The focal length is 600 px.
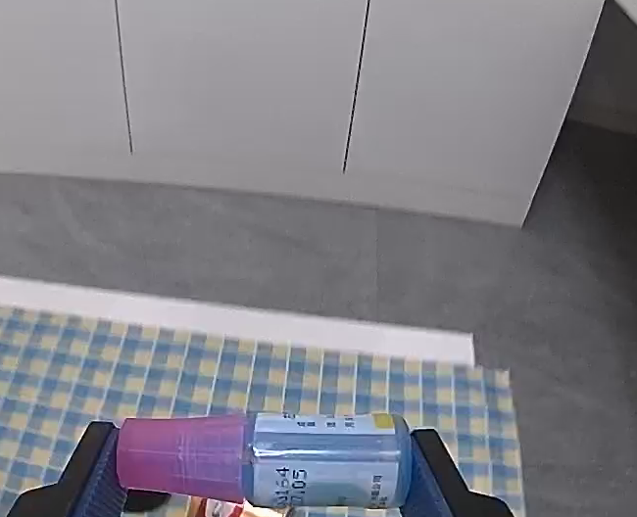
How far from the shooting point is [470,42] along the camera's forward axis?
1072 millimetres

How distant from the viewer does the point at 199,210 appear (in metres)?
1.309

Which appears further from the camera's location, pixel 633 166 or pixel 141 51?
pixel 633 166

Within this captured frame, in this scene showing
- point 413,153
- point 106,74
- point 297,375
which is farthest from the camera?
point 413,153

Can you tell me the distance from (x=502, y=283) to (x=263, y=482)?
1221mm

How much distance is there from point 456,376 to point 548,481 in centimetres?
57.2

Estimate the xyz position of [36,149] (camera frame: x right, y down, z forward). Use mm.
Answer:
(-651, -263, 1289)

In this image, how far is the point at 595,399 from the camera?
3.522 feet

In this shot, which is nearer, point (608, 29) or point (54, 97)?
point (54, 97)

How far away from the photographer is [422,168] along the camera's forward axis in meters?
1.294

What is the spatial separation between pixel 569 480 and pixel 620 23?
4.376 ft

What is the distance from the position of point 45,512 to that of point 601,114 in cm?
202.9

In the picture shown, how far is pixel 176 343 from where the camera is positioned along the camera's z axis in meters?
0.519

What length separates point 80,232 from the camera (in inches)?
48.32

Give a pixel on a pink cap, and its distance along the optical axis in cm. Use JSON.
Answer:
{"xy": [184, 458], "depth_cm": 10.5}

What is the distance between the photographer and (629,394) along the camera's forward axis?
1089 mm

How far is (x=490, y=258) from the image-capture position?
130.9cm

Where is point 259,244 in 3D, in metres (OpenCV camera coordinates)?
(-0.123, -0.030, 1.258)
